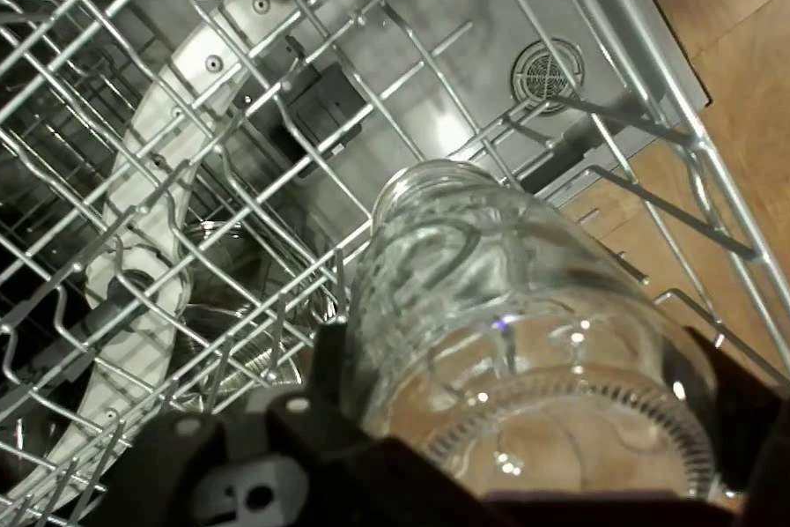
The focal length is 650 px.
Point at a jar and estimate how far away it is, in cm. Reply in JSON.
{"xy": [527, 371], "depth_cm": 12.6}
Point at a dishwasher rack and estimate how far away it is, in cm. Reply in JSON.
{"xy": [37, 215], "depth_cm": 74.1}
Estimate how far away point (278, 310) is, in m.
0.35
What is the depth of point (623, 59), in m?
0.70
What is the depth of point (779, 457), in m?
0.10
